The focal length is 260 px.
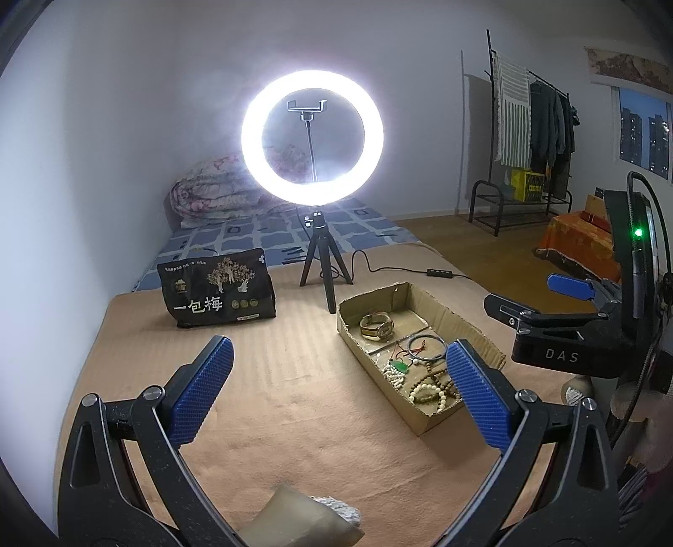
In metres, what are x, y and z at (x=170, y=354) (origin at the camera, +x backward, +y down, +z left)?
(-0.404, 0.172, 0.324)

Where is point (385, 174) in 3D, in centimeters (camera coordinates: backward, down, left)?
(-183.3, -68.0, -36.3)

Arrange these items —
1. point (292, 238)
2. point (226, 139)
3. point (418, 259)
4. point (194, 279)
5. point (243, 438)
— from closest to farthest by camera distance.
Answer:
point (243, 438) < point (194, 279) < point (418, 259) < point (292, 238) < point (226, 139)

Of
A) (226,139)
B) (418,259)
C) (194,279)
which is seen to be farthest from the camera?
(226,139)

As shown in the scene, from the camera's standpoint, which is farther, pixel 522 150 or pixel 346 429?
pixel 522 150

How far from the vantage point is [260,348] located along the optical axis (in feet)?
1.432

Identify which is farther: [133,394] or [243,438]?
[133,394]

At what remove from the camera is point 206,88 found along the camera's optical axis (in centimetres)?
114.5

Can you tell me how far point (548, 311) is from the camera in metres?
0.919

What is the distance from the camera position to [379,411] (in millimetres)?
318

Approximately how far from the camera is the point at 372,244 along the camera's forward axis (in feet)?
2.800

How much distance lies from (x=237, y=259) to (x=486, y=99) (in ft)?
8.305

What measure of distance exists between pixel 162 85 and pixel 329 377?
4.847 ft

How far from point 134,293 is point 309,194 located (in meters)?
0.573

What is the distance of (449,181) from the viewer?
2.015 metres

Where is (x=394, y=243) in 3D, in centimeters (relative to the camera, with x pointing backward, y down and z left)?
(-85.6, -7.4, -19.3)

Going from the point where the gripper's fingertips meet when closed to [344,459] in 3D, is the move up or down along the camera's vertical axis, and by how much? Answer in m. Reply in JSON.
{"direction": "down", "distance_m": 0.205}

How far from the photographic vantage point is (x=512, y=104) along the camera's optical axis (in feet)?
4.591

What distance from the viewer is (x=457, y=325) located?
1.308ft

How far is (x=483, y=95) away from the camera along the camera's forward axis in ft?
5.634

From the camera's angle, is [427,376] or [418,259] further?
[418,259]

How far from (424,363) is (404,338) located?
0.065 meters

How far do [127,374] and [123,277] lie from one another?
0.414 metres

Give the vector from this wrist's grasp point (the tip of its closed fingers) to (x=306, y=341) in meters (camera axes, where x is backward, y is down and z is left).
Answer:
(-0.322, 0.103, 0.056)

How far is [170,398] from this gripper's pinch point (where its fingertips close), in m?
0.087

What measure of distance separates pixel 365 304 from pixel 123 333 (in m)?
0.558

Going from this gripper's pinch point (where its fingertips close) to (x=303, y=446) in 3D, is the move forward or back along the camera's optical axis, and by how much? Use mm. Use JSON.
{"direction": "forward", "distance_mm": 141}
